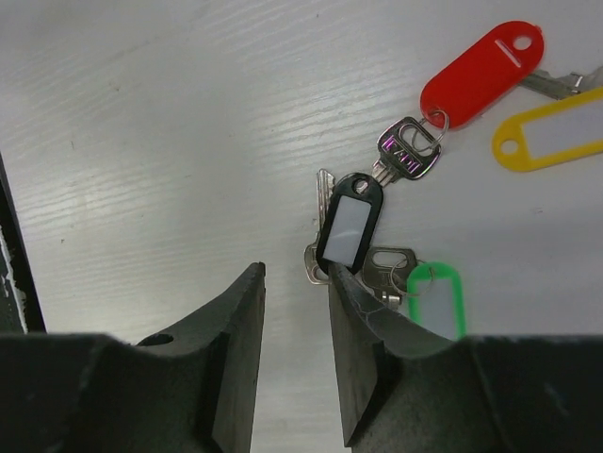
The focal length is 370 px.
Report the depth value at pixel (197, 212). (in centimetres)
~18.9 centimetres.

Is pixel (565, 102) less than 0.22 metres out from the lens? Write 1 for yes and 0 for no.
1

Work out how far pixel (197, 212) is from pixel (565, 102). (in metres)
~0.165 metres.

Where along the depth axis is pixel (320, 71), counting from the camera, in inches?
~6.4 inches.

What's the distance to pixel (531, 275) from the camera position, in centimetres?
~14.5 centimetres.

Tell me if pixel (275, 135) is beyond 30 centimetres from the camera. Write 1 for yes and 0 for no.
0

